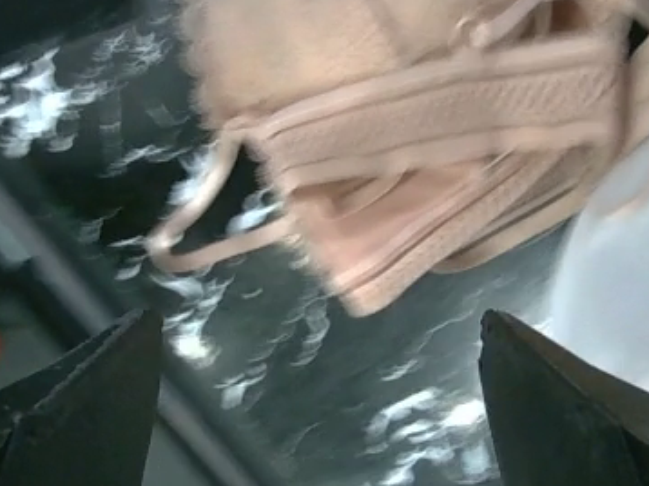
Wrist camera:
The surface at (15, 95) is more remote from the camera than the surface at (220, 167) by 6.7 cm.
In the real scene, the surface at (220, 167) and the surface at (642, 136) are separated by 16.4 cm, point to point.
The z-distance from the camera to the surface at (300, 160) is 23.2 cm.
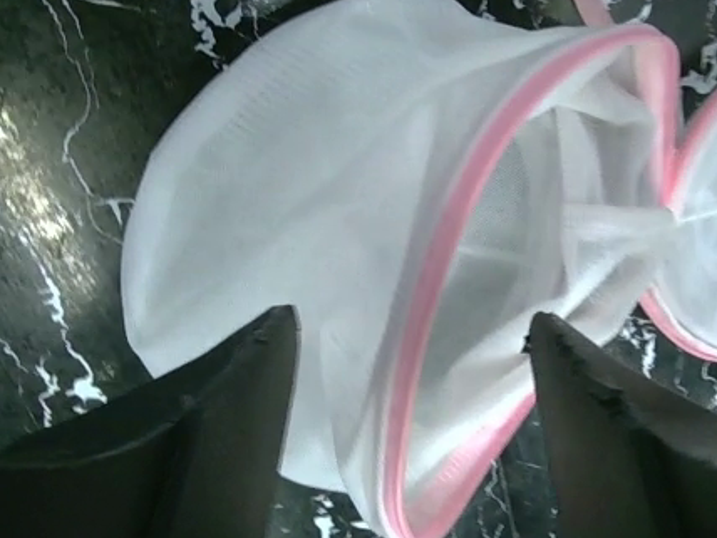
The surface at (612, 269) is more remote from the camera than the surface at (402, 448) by 7.0 cm.
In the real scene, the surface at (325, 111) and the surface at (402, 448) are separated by 8.9 cm, point to point.
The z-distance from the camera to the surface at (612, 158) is 22.2 cm.
